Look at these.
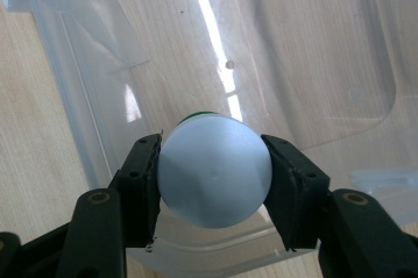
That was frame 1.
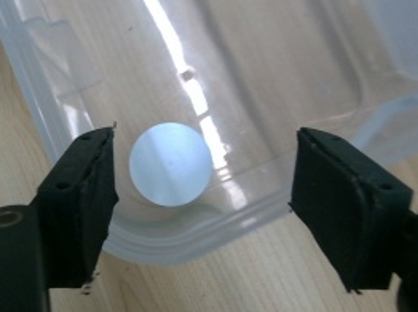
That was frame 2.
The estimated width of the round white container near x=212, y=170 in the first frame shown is 39 mm.
